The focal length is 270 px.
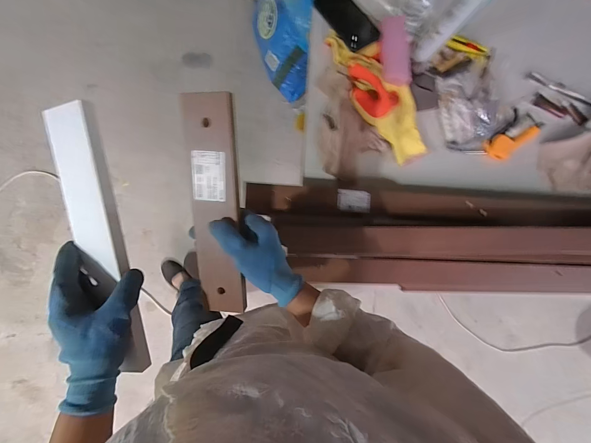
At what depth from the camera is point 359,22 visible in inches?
27.84

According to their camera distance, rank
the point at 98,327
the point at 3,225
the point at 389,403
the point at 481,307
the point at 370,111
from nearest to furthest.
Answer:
the point at 389,403 < the point at 98,327 < the point at 370,111 < the point at 3,225 < the point at 481,307

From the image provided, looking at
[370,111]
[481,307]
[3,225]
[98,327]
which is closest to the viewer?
[98,327]

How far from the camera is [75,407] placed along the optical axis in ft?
0.941

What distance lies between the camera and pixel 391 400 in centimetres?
22.3

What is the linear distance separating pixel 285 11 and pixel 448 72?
2.720 feet

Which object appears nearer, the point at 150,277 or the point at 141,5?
the point at 150,277

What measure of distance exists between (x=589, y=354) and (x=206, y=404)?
268.1 cm

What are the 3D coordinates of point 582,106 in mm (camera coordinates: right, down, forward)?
(744, -298, 711)

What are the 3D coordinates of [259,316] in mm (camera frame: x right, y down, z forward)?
(-75, 194, 563)

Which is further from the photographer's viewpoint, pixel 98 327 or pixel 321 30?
pixel 321 30

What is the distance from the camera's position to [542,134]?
0.684 meters

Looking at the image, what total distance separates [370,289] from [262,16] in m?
1.421

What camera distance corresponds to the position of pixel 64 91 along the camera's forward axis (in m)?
1.393

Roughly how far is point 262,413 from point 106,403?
221 mm

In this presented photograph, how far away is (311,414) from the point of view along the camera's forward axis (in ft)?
0.686

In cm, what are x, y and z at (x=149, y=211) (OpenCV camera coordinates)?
(-74.3, -5.0, 139.2)

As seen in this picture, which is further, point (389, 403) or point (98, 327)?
point (98, 327)

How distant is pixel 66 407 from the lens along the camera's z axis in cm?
28.8

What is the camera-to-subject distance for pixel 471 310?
1598 mm

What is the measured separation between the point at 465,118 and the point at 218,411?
0.704 meters

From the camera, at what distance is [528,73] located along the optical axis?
0.679 m

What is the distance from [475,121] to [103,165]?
2.420 ft
